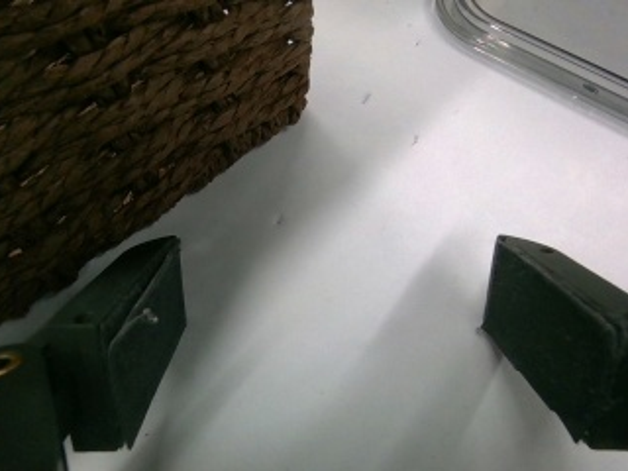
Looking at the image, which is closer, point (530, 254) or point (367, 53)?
point (530, 254)

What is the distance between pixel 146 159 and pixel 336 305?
2.22 inches

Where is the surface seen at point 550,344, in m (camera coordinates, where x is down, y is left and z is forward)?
(0.018, -0.040, 0.073)

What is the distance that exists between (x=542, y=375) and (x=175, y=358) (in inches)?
2.94

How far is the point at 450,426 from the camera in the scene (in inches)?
3.66

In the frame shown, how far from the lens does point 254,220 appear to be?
115 millimetres

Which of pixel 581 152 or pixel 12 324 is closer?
pixel 12 324

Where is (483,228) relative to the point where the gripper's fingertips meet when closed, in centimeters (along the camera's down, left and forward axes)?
(-0.9, -4.2, 0.4)

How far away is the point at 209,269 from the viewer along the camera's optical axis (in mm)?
108

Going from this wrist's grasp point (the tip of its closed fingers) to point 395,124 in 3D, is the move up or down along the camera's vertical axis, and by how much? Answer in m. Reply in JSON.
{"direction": "up", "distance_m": 0.042}

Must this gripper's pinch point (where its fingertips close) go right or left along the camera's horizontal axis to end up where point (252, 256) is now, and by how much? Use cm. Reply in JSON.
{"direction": "left", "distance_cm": 2.1}

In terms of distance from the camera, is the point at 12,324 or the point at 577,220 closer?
the point at 12,324

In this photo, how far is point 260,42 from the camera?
99mm

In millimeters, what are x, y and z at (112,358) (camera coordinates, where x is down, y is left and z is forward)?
(18, 30, 61)

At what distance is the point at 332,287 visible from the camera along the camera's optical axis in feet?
0.352

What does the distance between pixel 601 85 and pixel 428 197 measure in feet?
0.255

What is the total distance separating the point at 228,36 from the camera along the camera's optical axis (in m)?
0.091

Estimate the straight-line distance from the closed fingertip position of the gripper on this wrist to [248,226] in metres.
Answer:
0.024

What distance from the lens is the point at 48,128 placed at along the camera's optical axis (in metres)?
0.075

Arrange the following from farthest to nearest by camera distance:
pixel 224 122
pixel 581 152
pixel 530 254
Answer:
1. pixel 581 152
2. pixel 224 122
3. pixel 530 254

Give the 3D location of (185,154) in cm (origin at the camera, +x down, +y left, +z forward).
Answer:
(-2.0, 3.2, 10.3)

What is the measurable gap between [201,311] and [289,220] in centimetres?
3.3

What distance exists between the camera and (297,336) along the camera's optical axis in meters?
0.101

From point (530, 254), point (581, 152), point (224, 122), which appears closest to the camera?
point (530, 254)

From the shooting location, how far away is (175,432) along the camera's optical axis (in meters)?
0.089
